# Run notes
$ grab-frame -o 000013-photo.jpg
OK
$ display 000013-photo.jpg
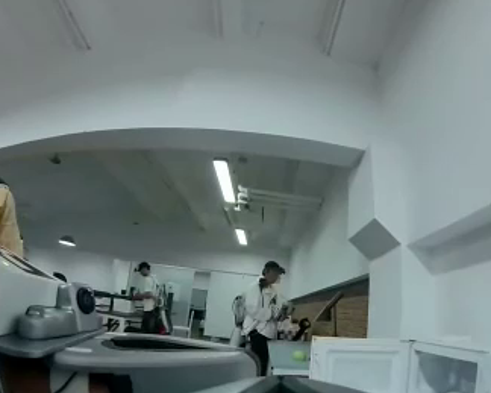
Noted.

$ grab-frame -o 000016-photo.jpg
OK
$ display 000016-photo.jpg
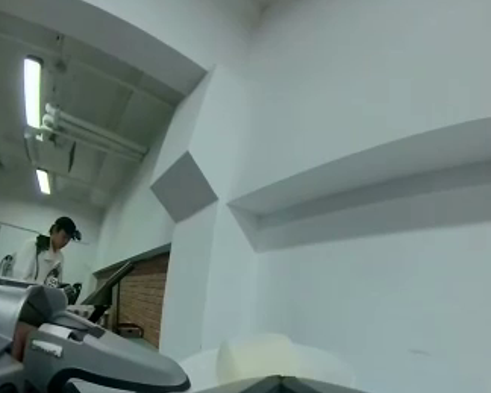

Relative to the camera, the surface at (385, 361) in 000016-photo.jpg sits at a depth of 37cm.
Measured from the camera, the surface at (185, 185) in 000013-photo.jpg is 488cm away.
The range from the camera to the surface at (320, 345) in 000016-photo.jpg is 52cm.
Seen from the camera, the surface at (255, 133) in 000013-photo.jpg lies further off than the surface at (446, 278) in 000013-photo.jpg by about 72cm.
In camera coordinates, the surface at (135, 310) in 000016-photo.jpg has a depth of 206cm.
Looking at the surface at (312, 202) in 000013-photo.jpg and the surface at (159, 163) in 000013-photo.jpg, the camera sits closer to the surface at (312, 202) in 000013-photo.jpg.
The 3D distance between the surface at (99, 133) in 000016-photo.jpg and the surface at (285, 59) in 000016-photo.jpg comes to 267cm.
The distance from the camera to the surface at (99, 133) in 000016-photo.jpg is 279cm.
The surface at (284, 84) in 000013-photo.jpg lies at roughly 174cm from the camera.
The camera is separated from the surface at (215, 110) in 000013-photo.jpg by 163cm.
